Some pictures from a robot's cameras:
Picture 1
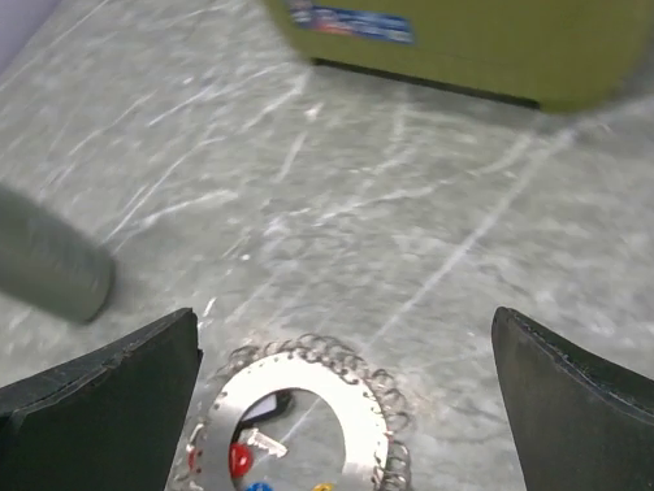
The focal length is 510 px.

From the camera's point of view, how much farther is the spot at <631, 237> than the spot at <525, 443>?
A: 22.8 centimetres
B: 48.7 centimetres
A
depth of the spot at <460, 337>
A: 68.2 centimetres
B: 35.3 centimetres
B
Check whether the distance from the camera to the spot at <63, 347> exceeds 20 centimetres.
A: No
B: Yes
B
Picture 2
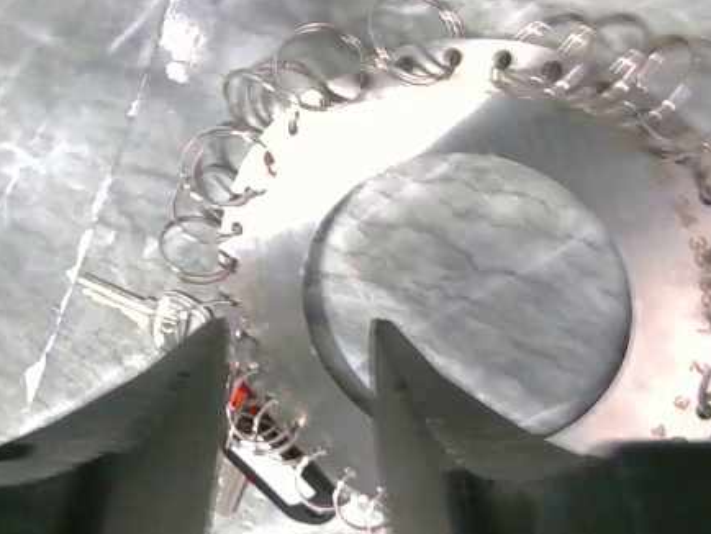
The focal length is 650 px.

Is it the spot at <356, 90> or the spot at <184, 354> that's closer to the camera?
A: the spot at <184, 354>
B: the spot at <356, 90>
A
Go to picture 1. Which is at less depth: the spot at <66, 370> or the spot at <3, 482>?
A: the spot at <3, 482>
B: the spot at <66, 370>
A
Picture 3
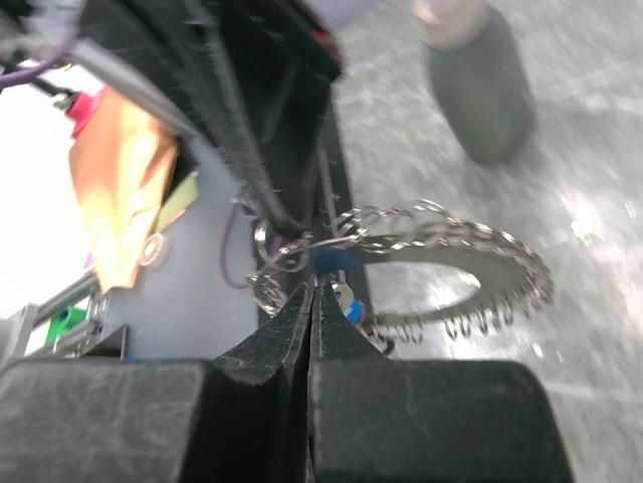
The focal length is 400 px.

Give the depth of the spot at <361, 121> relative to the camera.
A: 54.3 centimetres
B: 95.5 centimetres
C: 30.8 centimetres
A
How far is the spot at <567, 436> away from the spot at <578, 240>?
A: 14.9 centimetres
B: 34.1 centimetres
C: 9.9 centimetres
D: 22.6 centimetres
A
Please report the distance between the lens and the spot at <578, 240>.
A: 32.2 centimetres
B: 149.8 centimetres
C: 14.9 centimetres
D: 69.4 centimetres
A
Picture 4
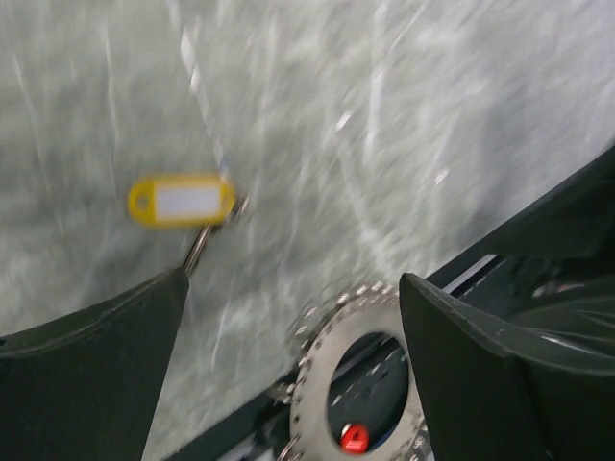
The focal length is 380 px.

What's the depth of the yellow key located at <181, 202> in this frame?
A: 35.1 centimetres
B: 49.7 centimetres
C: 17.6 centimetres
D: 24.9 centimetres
C
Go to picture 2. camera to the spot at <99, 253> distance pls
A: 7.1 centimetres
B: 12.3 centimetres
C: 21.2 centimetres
C
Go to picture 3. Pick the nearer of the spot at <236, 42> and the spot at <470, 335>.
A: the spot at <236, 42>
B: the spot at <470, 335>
A
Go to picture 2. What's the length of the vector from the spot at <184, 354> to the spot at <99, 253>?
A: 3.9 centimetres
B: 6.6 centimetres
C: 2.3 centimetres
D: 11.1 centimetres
D
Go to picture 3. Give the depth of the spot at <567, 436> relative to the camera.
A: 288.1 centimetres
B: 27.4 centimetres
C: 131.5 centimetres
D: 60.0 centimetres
B
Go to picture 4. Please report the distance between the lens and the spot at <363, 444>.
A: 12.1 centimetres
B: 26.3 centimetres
B
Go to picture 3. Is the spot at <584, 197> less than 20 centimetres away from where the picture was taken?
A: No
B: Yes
A
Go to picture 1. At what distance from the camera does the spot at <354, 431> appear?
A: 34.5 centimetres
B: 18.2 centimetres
A
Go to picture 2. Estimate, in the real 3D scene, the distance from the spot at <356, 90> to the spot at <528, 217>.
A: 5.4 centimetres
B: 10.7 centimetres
A
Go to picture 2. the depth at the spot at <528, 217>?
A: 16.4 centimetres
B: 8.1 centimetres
A
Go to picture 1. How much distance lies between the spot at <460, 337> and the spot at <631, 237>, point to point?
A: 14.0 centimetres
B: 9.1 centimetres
A
